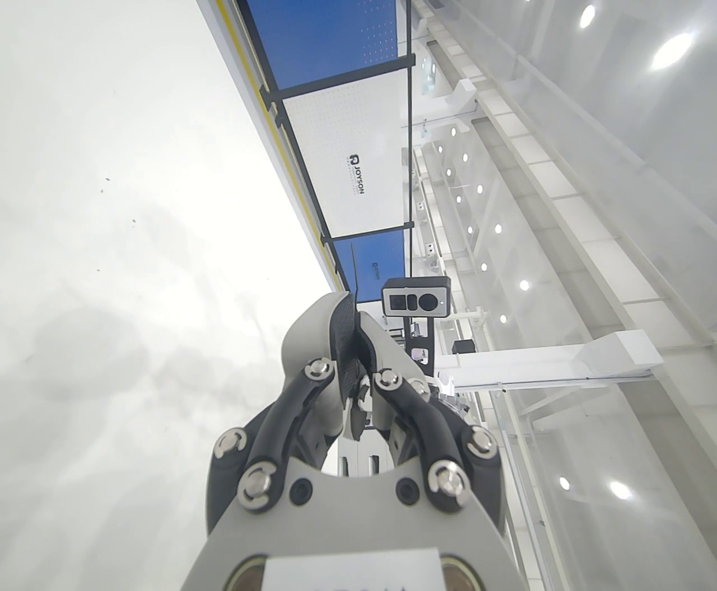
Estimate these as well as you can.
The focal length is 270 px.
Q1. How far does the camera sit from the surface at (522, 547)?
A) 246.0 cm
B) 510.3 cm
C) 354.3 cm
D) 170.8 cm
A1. C)

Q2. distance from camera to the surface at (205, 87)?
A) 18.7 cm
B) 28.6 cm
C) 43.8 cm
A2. B)

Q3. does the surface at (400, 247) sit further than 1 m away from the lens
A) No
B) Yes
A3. B)

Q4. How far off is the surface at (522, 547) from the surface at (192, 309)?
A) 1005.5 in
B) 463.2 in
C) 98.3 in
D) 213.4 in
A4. D)

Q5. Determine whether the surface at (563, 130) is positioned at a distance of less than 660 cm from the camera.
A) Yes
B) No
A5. A)

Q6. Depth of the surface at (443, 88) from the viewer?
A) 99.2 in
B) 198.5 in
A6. B)

